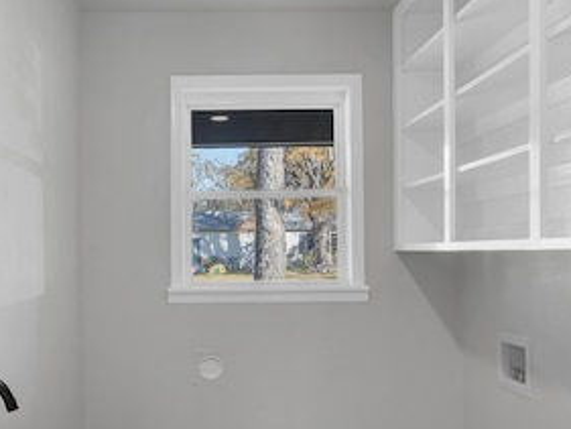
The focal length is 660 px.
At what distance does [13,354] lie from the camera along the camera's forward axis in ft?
6.32

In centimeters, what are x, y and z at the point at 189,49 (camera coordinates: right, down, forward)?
(-47, -79, 321)

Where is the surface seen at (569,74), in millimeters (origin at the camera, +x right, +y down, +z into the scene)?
(758, -374, 1969)

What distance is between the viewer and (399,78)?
322cm

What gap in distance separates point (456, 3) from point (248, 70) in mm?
991

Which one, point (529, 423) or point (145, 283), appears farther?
point (145, 283)

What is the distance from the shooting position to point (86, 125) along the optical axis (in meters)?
3.10

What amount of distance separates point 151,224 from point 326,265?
90 centimetres

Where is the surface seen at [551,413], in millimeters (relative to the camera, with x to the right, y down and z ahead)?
(923, 709, 2437)

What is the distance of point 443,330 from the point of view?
328 cm

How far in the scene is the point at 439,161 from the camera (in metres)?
3.17

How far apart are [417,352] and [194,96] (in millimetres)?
1649

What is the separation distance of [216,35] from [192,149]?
55 cm

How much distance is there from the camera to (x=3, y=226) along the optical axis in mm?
1867

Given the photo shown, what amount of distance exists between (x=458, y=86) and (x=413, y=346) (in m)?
1.27

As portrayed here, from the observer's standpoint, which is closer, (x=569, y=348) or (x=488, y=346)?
(x=569, y=348)

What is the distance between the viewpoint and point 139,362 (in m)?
3.06

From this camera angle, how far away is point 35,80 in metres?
2.28

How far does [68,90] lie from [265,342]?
148 centimetres

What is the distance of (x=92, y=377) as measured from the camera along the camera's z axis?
3.03 meters

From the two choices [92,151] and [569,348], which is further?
[92,151]
